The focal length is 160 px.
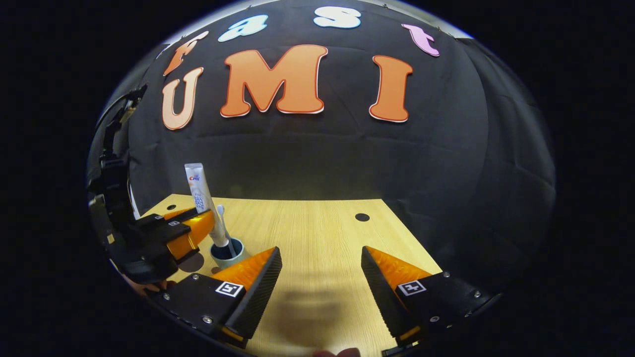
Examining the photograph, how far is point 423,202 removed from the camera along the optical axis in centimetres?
61.4

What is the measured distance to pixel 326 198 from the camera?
653 mm

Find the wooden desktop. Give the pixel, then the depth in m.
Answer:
(317, 233), 0.450 m

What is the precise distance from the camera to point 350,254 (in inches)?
14.08

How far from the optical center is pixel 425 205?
0.611m

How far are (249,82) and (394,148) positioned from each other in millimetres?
575

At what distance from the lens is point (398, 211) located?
2.191ft

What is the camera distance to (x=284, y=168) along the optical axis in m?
0.573

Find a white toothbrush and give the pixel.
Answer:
(222, 223)

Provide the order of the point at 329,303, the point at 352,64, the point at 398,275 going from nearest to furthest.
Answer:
the point at 398,275 → the point at 329,303 → the point at 352,64

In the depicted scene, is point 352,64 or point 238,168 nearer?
point 352,64

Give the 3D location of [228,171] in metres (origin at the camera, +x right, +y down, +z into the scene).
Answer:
(-0.362, -0.050, 0.568)

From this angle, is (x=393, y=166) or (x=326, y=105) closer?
(x=326, y=105)

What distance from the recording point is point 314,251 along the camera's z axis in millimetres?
373

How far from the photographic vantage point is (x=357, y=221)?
50.7 centimetres

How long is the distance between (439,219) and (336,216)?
1.706 ft

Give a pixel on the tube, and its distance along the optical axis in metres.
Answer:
(200,196), 0.201 metres

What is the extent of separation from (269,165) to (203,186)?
371 mm

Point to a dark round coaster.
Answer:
[191, 263]

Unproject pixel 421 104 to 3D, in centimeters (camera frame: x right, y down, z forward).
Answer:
(39.0, -33.4, 43.5)

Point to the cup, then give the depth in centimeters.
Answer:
(227,252), 26.6 centimeters

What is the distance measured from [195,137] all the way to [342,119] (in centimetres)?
57.2
